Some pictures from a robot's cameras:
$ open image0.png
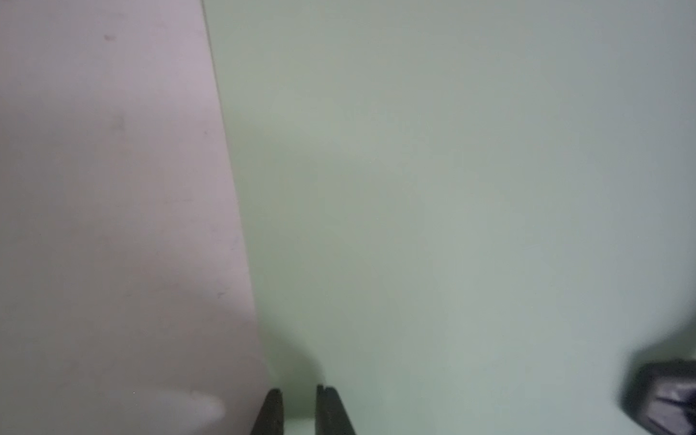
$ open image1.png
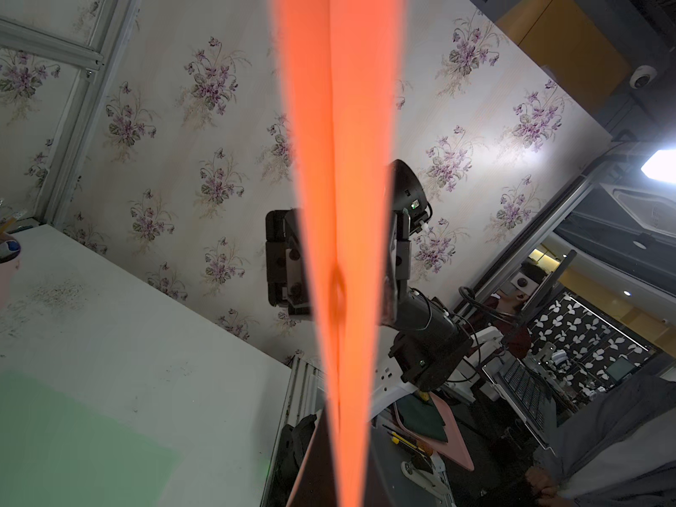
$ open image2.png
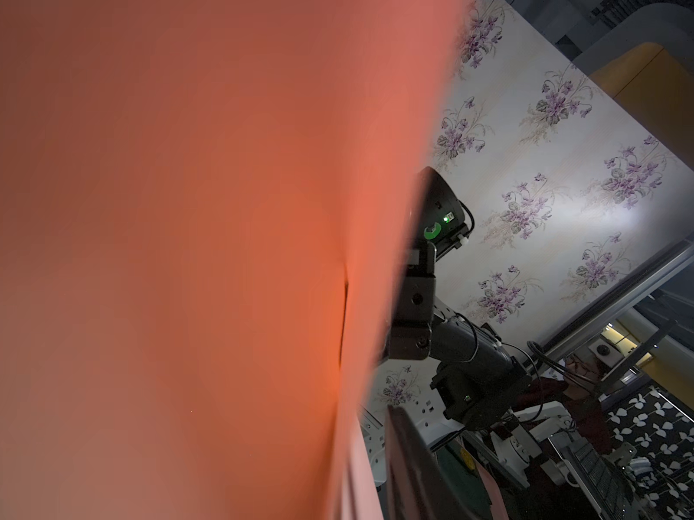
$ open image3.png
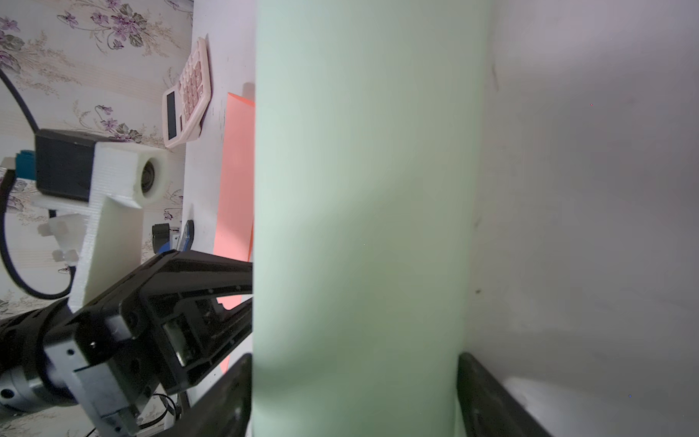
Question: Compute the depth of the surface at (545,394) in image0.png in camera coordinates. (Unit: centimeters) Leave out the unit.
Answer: 12.6

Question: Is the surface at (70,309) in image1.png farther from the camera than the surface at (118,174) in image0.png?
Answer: yes

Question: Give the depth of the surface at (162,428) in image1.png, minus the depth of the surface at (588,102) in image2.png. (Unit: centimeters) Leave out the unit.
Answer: -9.9

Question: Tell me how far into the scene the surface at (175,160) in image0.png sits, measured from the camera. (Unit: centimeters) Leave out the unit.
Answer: 7.7

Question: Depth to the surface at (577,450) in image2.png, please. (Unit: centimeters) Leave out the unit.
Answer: 63.1

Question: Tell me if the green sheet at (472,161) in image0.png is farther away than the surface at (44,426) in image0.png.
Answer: yes

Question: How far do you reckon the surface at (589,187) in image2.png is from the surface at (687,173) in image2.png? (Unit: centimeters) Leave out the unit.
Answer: 17.1

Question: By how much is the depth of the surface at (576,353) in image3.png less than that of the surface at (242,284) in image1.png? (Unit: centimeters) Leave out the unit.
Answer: 74.5

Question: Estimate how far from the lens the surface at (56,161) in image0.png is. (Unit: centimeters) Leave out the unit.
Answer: 6.3

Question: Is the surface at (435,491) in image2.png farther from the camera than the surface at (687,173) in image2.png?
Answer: no

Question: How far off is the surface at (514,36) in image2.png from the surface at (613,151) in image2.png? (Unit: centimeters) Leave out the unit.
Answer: 31.8

